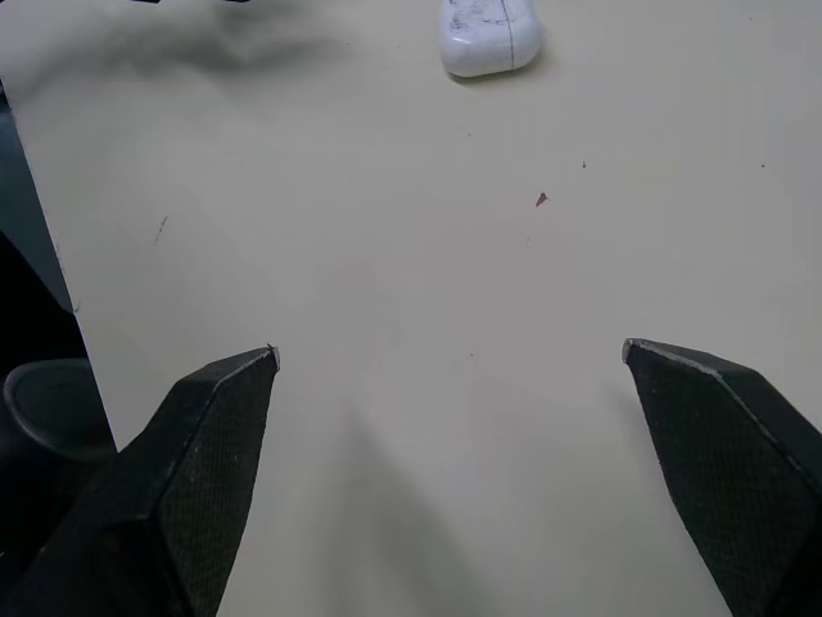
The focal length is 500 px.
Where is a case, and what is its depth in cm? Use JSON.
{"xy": [489, 35], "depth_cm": 21.9}
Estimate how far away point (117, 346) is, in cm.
18.9
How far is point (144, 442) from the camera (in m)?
0.065
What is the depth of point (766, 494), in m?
0.063
